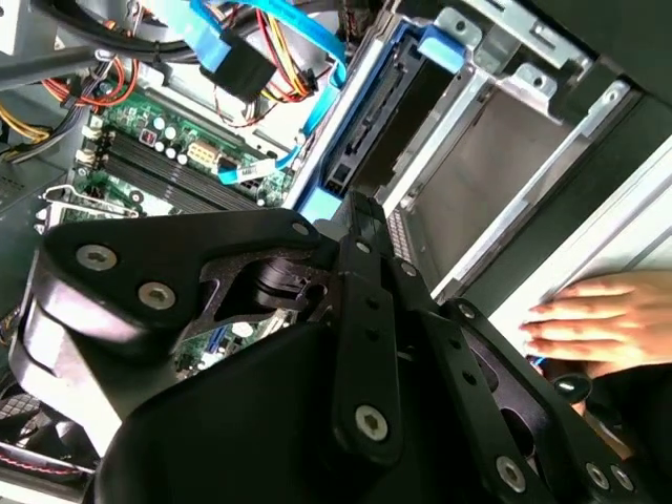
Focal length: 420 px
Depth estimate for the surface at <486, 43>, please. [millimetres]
about 148 mm

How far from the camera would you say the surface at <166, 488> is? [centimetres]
about 5.1 cm

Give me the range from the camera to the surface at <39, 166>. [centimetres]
about 32.7 cm

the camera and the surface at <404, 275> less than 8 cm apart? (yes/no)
no

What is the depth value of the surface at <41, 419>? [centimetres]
about 31.2 cm

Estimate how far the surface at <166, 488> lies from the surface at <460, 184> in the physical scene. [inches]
about 10.2 in

